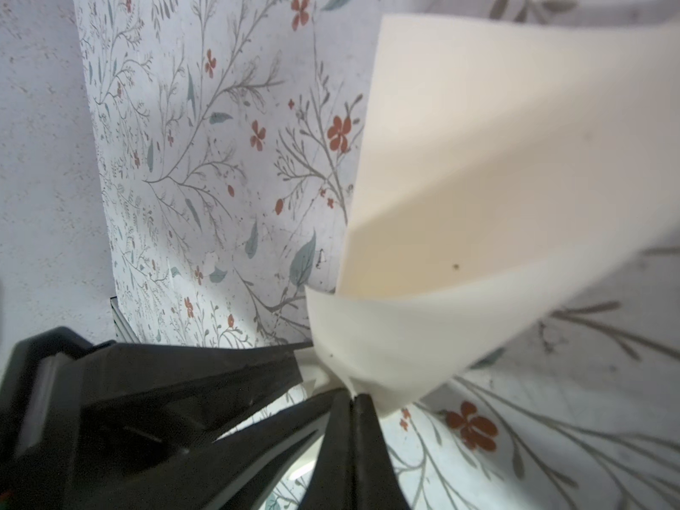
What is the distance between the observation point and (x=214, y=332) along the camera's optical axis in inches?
9.01

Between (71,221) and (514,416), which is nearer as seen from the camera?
(514,416)

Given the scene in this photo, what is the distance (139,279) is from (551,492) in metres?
0.447

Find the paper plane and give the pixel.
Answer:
(501, 177)

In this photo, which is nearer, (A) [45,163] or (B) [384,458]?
(B) [384,458]

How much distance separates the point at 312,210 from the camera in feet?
0.411

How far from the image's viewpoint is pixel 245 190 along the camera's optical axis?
0.163m

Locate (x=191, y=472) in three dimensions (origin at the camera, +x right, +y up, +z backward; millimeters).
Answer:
(-41, -57, -83)

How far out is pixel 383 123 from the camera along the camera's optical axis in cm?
9.1

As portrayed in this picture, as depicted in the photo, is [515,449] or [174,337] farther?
[174,337]

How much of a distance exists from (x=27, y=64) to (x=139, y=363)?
0.601 m

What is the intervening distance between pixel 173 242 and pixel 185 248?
3.2cm

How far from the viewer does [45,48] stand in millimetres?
451

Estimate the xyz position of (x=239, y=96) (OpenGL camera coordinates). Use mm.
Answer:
(-53, 79, -152)

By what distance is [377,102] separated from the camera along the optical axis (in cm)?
9.2

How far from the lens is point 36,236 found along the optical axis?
49.9 cm

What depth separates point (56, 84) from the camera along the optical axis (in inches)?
18.43

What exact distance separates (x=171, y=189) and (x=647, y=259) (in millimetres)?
287
